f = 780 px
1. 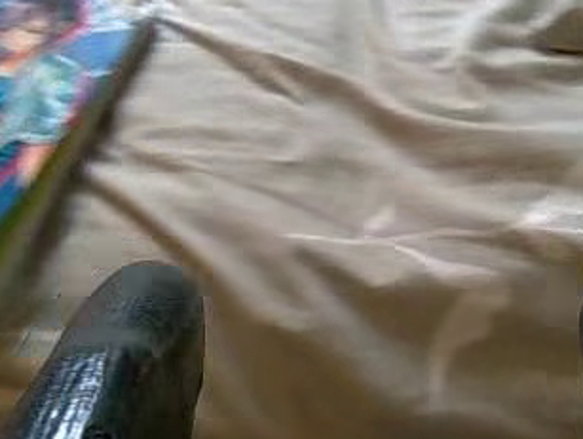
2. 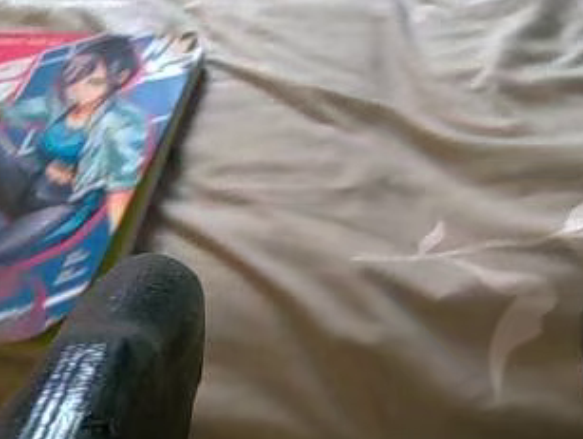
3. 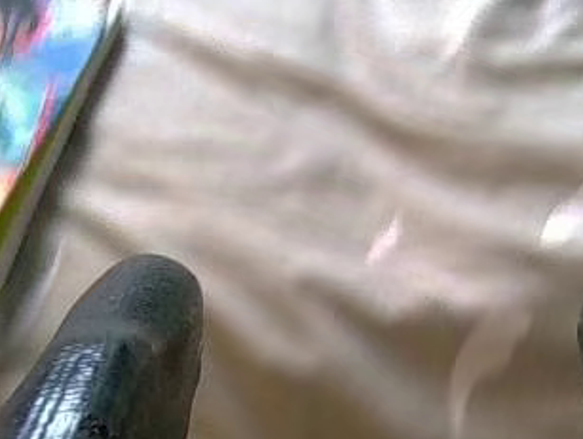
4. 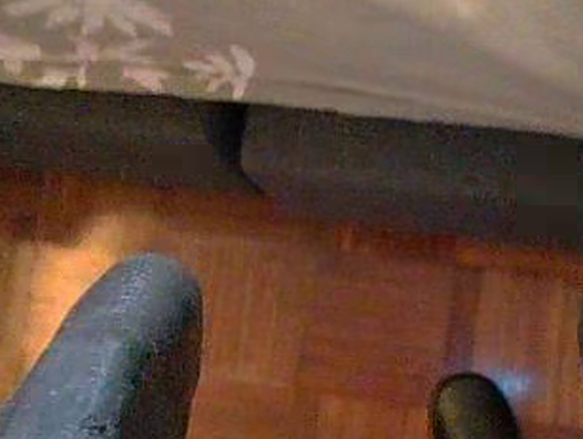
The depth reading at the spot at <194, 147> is 45.8 centimeters.
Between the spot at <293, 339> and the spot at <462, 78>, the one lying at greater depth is the spot at <293, 339>.
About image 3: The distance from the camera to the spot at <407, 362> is 27.8 centimeters.
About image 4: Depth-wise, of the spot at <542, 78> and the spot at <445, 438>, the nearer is the spot at <542, 78>.
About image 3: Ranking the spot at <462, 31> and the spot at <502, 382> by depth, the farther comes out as the spot at <462, 31>.
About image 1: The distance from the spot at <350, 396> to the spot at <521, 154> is 13.3 centimeters.
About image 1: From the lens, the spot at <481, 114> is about 35.9 centimeters away.
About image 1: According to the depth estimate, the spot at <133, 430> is 6.6 centimeters from the camera.
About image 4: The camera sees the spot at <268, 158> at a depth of 45.2 centimeters.
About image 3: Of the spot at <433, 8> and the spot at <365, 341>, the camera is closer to the spot at <365, 341>.
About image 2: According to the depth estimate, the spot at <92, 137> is 41.1 centimeters from the camera.
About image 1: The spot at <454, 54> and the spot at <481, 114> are 4.7 centimeters apart.
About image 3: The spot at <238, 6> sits 39.0 centimeters from the camera.
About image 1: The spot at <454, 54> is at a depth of 39.0 centimeters.
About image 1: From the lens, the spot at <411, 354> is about 30.1 centimeters away.
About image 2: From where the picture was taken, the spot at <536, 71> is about 41.6 centimeters away.
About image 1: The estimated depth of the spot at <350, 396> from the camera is 30.0 centimeters.
